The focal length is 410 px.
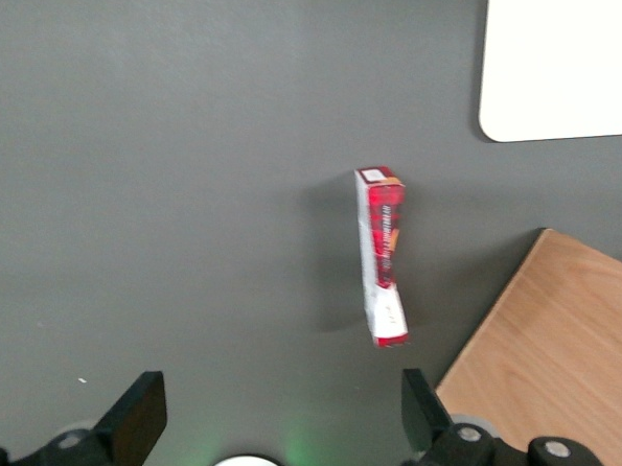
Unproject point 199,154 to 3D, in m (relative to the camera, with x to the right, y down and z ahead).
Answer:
(-0.142, -0.100, 0.518)

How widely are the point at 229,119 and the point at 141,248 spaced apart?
0.213m

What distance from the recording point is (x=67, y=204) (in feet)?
1.736

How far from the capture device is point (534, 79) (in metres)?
0.508

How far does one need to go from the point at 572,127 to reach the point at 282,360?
0.520m

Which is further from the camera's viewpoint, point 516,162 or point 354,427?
point 354,427

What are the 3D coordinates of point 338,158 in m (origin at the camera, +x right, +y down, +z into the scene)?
(0.035, -0.097, 0.529)

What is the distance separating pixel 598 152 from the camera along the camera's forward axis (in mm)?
544

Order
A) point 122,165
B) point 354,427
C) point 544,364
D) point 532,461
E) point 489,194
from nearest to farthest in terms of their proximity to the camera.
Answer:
point 532,461 < point 544,364 < point 122,165 < point 489,194 < point 354,427

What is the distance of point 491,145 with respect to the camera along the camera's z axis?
1.753ft

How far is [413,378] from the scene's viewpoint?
0.136 metres

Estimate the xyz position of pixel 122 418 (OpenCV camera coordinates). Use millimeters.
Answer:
(-54, 53, 114)

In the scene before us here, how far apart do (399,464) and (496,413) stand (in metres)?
0.280

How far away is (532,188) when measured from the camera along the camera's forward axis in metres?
0.556

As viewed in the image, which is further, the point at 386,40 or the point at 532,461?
the point at 386,40

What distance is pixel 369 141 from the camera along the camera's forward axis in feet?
1.720

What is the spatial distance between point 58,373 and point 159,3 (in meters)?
0.543

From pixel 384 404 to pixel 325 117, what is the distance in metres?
0.468

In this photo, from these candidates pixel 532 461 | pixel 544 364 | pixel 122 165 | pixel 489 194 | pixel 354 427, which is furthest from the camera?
pixel 354 427

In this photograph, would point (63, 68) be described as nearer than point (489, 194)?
Yes

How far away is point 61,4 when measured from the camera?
45.7 centimetres

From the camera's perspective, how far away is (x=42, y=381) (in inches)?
24.20

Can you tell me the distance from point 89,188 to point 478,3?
0.530 m
